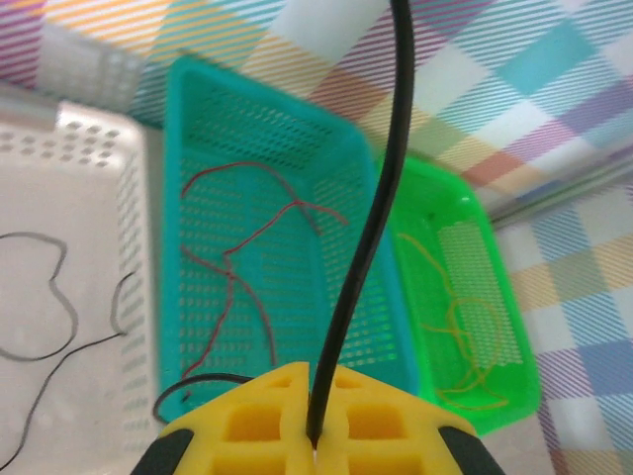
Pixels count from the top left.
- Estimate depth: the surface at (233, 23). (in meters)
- 0.36 meters
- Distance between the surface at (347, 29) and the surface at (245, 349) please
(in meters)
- 0.34 meters
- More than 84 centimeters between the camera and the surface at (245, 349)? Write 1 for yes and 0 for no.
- 0
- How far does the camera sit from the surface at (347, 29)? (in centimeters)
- 38 centimeters
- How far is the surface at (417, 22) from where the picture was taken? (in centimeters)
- 39 centimeters
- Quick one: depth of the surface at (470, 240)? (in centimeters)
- 66 centimeters
